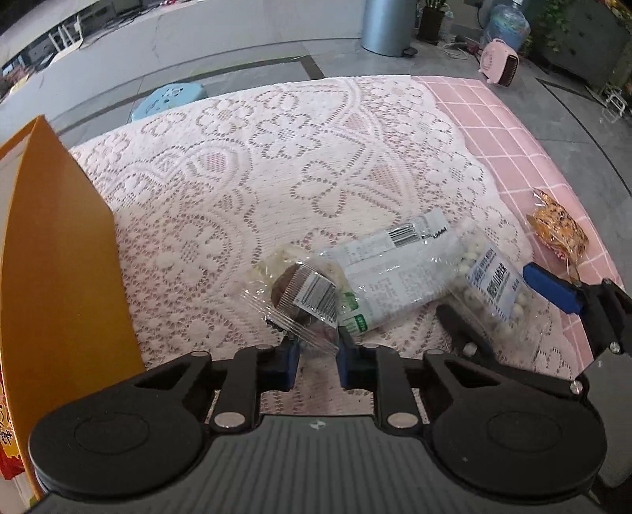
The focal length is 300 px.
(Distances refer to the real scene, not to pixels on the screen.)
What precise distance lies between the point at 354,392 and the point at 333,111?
0.840ft

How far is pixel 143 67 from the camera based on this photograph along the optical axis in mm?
1018

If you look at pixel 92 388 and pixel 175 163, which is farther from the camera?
pixel 175 163

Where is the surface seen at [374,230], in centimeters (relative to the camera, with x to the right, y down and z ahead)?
(4.2, -2.5, 21.2)

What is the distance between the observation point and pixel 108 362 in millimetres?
121

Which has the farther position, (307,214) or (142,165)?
(142,165)

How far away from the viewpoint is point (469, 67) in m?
1.18

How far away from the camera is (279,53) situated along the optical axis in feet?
3.62

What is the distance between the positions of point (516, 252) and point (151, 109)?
3.044ft

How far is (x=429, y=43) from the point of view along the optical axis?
1274 mm

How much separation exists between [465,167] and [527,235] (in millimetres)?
89

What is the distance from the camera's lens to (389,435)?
0.06m

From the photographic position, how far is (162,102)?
692 mm

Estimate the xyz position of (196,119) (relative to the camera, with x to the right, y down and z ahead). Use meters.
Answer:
(-0.127, -0.154, 0.266)

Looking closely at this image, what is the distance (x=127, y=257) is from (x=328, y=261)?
0.512 feet

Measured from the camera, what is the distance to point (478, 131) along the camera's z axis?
0.28m

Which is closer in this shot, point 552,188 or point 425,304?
point 425,304

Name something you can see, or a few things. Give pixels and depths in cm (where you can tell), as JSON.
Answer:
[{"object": "pink checked tablecloth", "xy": [513, 150], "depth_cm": 26.8}, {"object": "lace cloth", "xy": [276, 158]}, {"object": "orange box", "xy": [59, 268]}, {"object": "long white-green packet", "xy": [388, 276], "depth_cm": 18.5}, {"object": "brown cake snack", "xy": [302, 298], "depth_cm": 14.6}]
